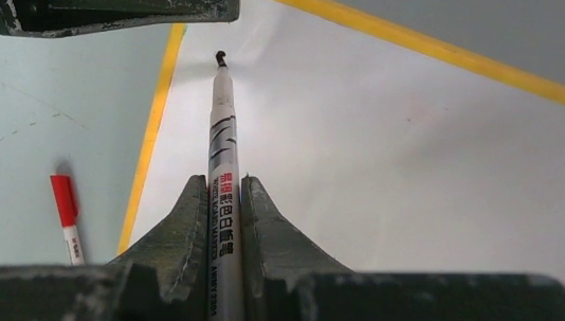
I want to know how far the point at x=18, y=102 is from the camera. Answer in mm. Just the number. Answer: 337
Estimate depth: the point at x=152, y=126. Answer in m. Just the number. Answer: 0.22
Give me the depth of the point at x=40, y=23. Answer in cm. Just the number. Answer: 15
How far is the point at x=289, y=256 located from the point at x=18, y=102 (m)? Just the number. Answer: 0.34
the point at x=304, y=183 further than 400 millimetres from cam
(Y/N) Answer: N
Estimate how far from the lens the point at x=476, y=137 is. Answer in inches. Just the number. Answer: 9
